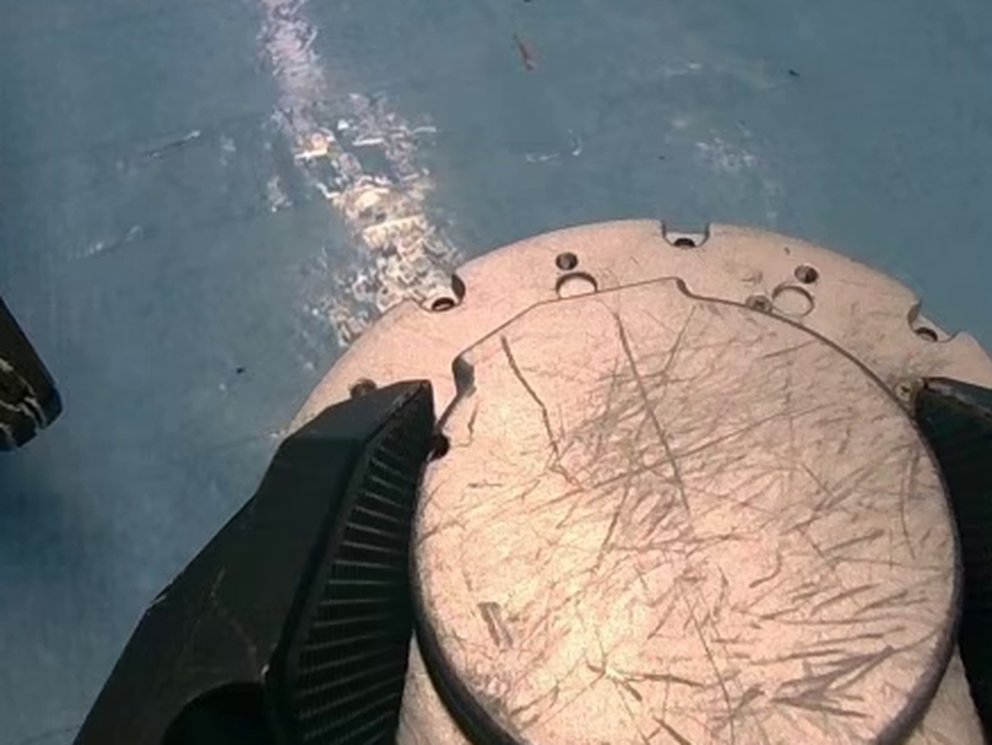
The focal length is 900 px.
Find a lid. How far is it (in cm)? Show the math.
Position in the image: (686, 539)
Opposite edges: (433, 471), (943, 662)
Size in the image = √((943 − 433)² + (662 − 471)²) = 545 px
Physical size ≈ 5.2 cm
Depth = focal length × physical size / size in the image = 900 × 5.2 / 545 = 8.6 cm
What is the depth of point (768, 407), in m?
0.097
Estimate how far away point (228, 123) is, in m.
0.179
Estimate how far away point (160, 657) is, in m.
0.062
